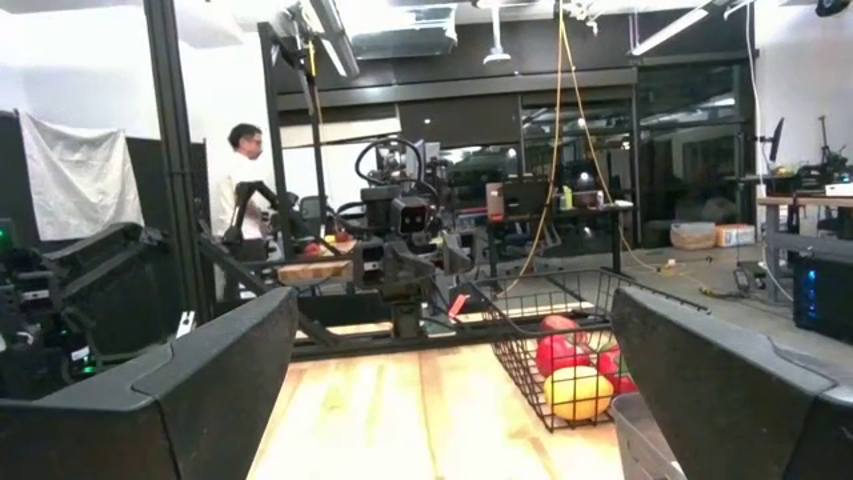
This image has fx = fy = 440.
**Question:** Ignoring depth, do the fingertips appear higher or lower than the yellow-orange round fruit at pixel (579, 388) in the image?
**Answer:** Higher.

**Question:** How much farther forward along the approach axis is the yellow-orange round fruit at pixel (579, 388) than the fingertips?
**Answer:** 0.301m.

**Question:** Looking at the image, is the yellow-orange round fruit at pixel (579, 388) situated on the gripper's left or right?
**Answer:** Right.

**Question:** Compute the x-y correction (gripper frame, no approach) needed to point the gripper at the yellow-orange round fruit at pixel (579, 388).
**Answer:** Right 0.162m, down 0.274m.

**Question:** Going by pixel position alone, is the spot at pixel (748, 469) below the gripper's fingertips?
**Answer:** Yes.

